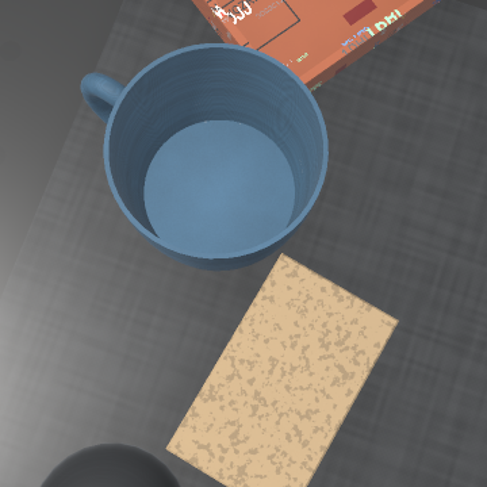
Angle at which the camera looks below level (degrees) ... 79
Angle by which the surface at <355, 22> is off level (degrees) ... 0
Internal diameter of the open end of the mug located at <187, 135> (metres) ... 0.087
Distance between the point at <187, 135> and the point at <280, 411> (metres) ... 0.155
